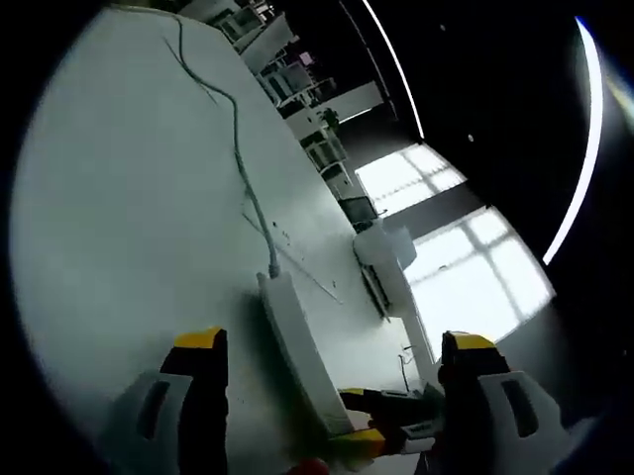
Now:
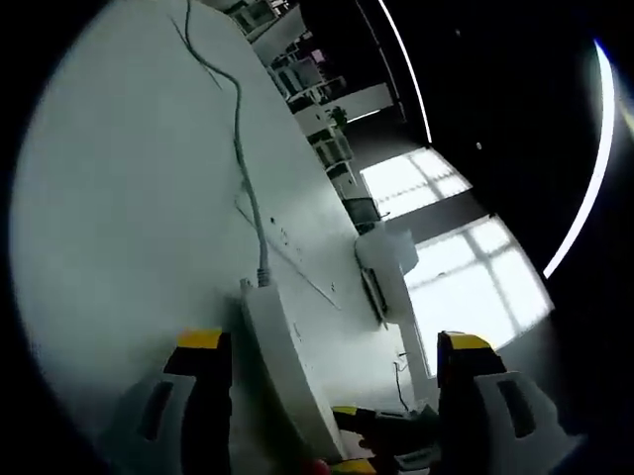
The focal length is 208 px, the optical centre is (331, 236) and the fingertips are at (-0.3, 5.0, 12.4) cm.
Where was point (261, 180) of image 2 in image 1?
[262, 187]
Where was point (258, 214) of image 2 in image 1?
[263, 219]
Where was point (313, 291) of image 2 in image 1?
[315, 287]
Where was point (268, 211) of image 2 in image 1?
[270, 216]
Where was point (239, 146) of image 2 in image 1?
[239, 158]
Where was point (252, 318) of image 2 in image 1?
[272, 309]
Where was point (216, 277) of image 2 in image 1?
[228, 277]
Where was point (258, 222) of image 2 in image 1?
[264, 227]
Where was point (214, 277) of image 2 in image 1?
[225, 277]
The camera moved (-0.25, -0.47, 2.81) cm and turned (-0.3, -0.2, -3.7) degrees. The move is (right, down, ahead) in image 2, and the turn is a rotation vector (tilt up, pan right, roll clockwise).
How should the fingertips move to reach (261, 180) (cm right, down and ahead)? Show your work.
In image 1: (262, 187)
Lens distortion: small
Without the rotation = (262, 187) rotated by (0.3, 0.2, 3.7) degrees = (266, 182)
Disparity in x = 266 − 261 = 5 px, too small to triangulate
Depth ≈ 28.4 cm
Right of the camera ≈ -10.3 cm
Down from the camera ≈ -8.2 cm
Offset = (right, down, depth) − fingertips = (-10.3, -8.2, 28.4) − (-0.3, 5.0, 12.4) = (-10.0, -13.2, 16.0) cm
Is that point where the fingertips would close? no
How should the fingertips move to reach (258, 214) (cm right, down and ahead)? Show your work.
In image 1: (263, 219)
Lens distortion: small
Without the rotation = (263, 219) rotated by (0.3, 0.2, 3.7) degrees = (265, 214)
Disparity in x = 265 − 258 = 7 px, too small to triangulate
Depth ≈ 23.1 cm
Right of the camera ≈ -8.5 cm
Down from the camera ≈ -2.6 cm
Offset = (right, down, depth) − fingertips = (-8.5, -2.6, 23.1) − (-0.3, 5.0, 12.4) = (-8.2, -7.6, 10.7) cm
Is that point where the fingertips would close? no
